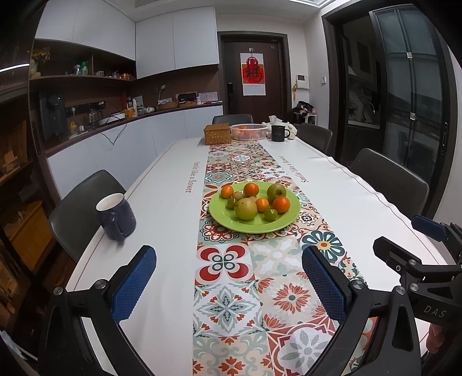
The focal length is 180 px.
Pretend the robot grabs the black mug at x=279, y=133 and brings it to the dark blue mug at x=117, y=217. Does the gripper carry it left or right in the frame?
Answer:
left
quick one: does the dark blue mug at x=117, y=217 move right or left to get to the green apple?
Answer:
right
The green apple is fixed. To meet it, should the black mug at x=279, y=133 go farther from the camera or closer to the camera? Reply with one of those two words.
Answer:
closer
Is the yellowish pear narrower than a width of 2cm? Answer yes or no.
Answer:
no
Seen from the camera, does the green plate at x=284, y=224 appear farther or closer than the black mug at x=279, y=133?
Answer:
closer
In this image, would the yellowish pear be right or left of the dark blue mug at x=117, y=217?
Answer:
right
